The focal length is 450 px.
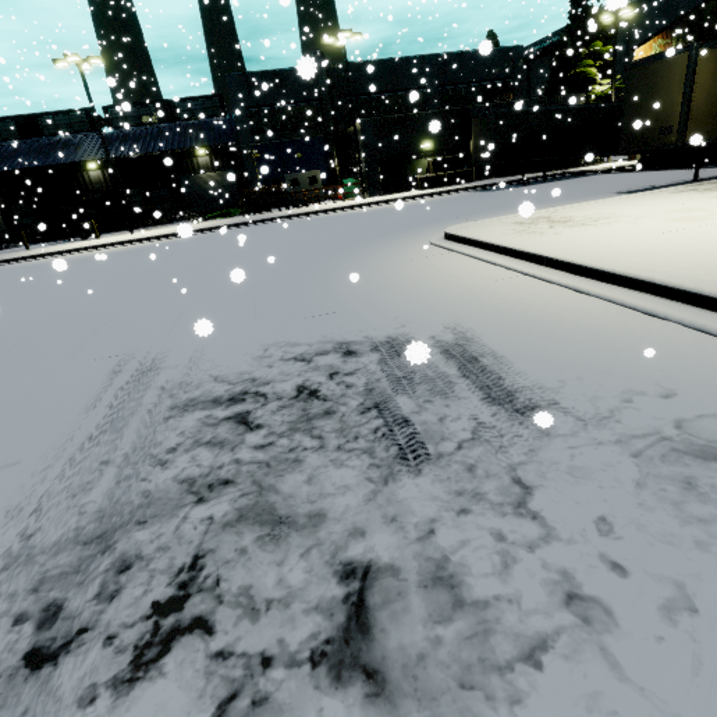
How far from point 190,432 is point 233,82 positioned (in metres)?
37.2

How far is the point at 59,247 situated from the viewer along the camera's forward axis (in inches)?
1063

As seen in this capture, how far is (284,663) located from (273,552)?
0.68 meters

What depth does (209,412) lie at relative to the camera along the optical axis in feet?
14.7

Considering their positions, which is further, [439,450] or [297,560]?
[439,450]

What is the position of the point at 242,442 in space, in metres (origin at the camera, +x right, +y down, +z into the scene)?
(-0.98, 0.70, 3.86)

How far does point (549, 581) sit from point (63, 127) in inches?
2077

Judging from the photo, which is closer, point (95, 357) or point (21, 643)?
point (21, 643)

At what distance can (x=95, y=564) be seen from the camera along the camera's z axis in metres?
2.83

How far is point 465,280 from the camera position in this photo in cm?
779

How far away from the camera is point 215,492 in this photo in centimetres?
332

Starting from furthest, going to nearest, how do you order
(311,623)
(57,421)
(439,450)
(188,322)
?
(188,322), (57,421), (439,450), (311,623)

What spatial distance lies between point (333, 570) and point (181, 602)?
0.82 metres

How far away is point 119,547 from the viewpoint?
2914mm

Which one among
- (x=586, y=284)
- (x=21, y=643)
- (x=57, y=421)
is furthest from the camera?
(x=586, y=284)

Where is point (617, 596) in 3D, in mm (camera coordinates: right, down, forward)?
(1214, 1108, 2110)

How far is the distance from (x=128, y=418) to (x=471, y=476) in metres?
3.49

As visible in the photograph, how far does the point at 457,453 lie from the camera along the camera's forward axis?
3.29 meters

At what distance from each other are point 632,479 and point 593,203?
12.3m

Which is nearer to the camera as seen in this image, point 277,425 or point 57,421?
point 277,425

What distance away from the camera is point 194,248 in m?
18.6

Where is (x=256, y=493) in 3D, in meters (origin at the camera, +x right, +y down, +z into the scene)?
(-0.71, 0.95, 3.22)

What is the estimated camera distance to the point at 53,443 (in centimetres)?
437
